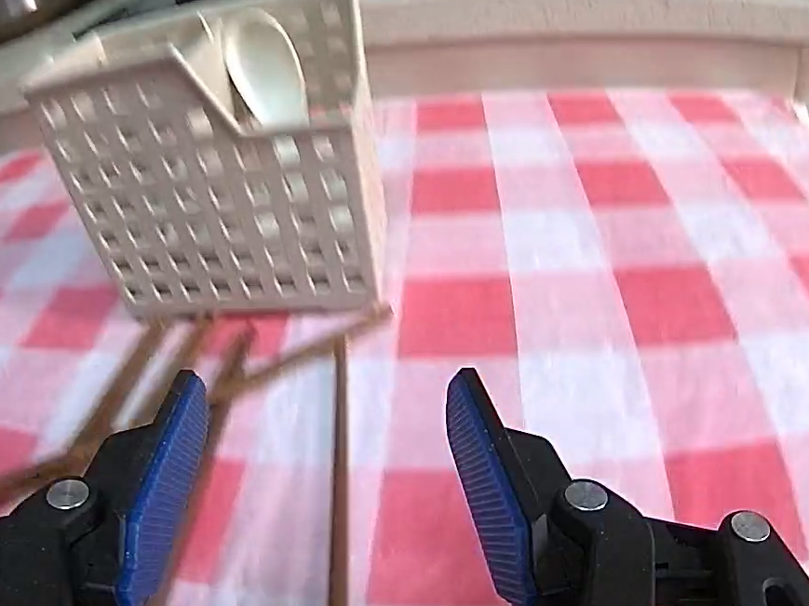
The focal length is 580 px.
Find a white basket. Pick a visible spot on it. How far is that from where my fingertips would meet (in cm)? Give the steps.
Where the fingertips would meet: pixel (330, 403), depth ≈ 12.9 cm
White basket: pixel (200, 211), depth ≈ 26.0 cm
Forward = object depth - fingertip depth = 26.0 - 12.9 = 13.1 cm
Right of the fingertips ≈ -5.8 cm
Down from the fingertips ≈ -5.2 cm
Total distance = √(forward² + right² + down²) = √(13.1² + (-5.8)² + (-5.2)²) = 15.2 cm
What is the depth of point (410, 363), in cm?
25.7
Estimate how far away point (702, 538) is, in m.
0.069
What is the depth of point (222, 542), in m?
0.198
